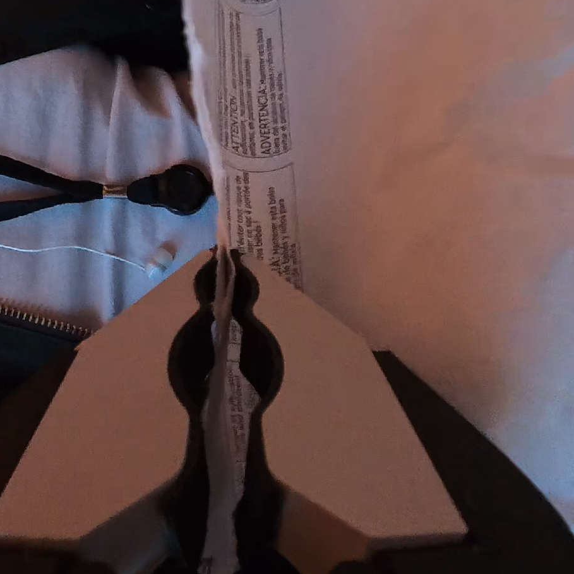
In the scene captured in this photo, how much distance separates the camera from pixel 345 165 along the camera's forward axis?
178 millimetres

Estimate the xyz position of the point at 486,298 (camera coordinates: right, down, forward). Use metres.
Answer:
(0.053, 0.004, 0.146)

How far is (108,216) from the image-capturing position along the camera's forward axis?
29.4 centimetres

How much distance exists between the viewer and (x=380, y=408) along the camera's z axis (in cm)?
8.5

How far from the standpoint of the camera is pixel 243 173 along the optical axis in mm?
161

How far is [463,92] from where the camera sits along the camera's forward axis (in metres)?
0.161

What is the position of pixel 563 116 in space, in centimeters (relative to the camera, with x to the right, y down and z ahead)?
(7.2, -4.5, 14.5)

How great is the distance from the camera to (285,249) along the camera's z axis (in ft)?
0.564

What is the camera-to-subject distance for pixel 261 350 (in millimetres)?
100

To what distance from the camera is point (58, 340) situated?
26.8cm

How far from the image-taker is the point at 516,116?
0.500ft
